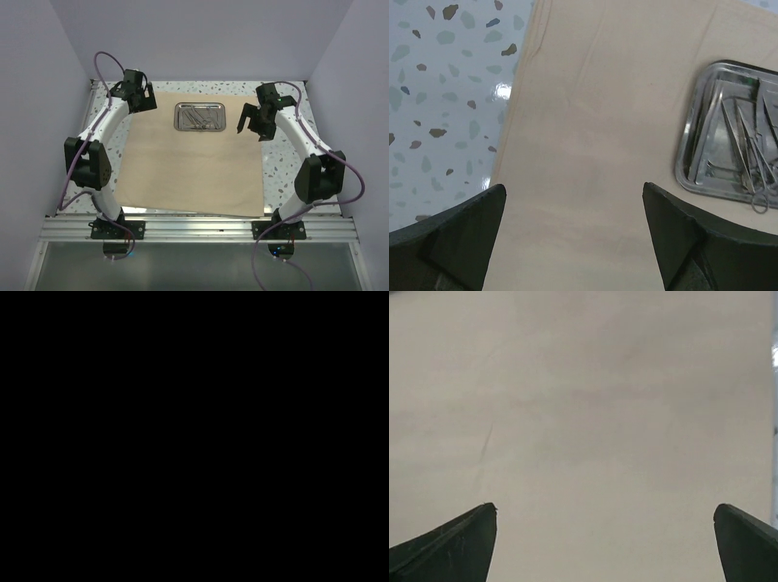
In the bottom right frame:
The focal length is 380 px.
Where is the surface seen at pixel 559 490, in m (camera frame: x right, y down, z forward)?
(-0.020, 0.046, 0.320)

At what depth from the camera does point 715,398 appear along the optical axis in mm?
250

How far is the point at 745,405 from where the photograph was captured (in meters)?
0.246

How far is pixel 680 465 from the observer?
0.916ft

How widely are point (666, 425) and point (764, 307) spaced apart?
0.311ft

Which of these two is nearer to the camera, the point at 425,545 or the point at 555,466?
the point at 425,545

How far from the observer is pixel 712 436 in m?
0.262

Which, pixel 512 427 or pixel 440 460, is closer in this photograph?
pixel 512 427

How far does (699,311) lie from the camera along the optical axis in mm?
229

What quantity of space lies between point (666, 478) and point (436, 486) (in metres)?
0.210

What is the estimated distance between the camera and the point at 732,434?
0.258 m

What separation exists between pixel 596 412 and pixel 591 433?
0.059ft

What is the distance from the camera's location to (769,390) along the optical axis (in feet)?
0.781

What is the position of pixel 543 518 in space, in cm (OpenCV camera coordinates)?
(-3.6, 7.4, 34.0)

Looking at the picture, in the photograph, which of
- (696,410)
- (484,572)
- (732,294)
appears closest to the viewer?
(484,572)

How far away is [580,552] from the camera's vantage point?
349mm

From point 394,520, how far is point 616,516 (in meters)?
0.236

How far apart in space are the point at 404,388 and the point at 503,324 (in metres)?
0.106

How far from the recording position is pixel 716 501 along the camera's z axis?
0.285 metres

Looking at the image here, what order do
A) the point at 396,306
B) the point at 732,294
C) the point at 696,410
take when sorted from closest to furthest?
the point at 732,294
the point at 696,410
the point at 396,306

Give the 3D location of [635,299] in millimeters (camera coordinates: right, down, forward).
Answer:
(32, -83, 236)

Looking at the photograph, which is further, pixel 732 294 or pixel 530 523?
pixel 530 523

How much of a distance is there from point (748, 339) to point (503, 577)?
0.323 m
